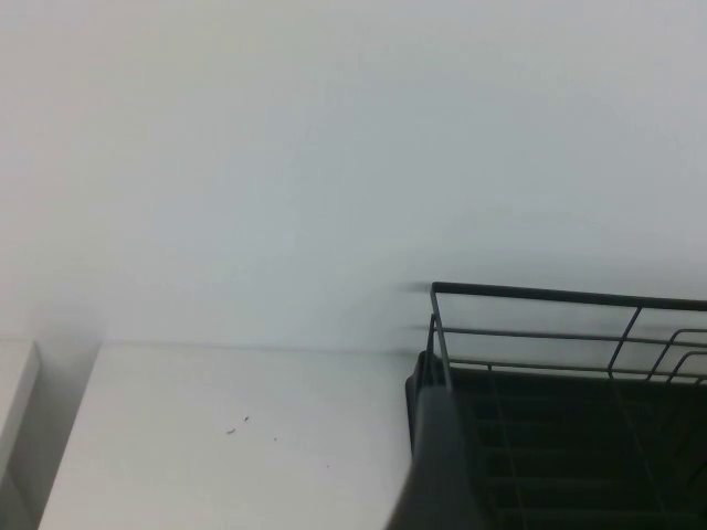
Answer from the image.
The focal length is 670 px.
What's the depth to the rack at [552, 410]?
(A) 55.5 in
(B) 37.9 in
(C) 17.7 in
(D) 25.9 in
D
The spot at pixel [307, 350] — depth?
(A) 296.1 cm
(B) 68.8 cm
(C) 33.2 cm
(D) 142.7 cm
B
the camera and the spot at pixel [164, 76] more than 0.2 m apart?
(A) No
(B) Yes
B
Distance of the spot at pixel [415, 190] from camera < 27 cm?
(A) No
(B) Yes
A
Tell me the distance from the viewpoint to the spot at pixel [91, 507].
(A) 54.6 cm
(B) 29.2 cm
A
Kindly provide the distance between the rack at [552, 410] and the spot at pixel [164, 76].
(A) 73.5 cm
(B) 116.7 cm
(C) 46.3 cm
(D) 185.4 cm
C
